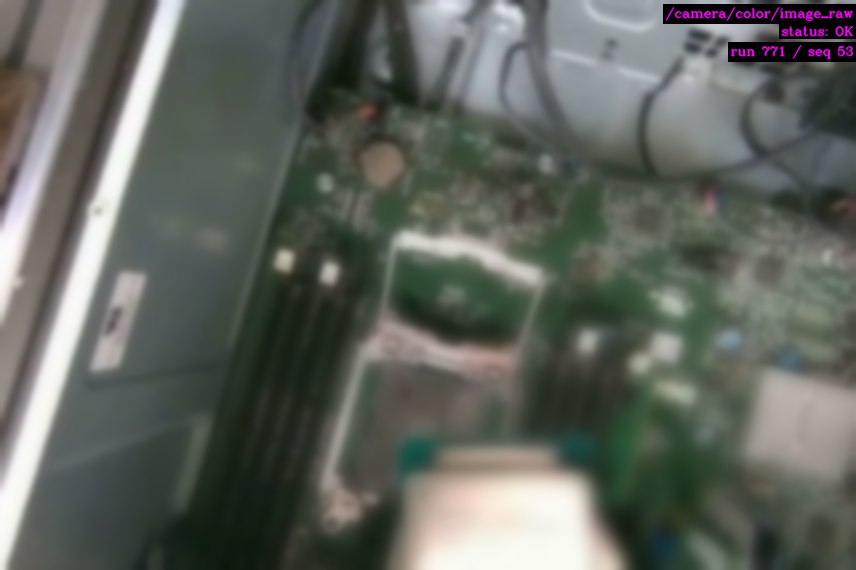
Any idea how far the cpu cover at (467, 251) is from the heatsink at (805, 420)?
Best guess: 165 mm.
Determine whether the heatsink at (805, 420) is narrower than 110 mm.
Yes.
